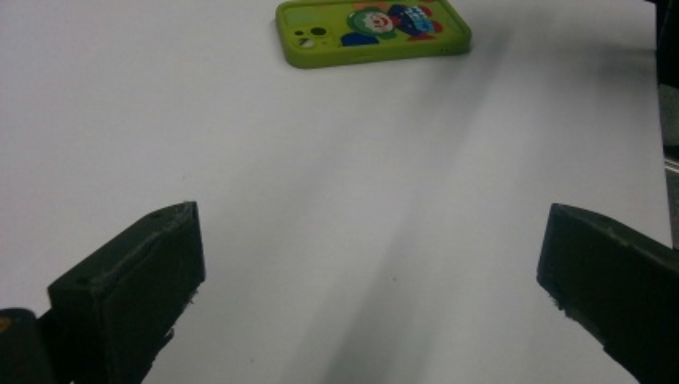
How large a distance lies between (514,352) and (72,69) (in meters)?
0.318

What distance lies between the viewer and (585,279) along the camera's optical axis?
0.255 feet

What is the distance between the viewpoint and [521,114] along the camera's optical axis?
0.812 ft

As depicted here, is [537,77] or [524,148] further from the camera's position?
[537,77]

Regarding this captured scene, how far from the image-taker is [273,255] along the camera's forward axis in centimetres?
17.2

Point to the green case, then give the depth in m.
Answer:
(372, 29), 0.274 m

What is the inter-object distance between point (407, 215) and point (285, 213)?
0.066 meters

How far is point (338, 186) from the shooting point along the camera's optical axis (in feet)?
0.652

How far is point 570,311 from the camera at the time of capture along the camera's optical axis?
82 millimetres

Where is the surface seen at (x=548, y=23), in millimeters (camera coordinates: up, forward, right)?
(159, 324, 196)

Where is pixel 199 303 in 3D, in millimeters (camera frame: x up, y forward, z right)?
(-50, 156, -63)

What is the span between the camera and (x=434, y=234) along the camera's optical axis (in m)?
0.187

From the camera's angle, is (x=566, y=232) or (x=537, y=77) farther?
(x=537, y=77)

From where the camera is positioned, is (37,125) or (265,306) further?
(37,125)

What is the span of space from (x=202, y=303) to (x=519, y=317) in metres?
0.148

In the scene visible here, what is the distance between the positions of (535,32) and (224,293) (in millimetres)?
336

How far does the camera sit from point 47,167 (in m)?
0.191

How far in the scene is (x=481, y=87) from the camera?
26.1 cm
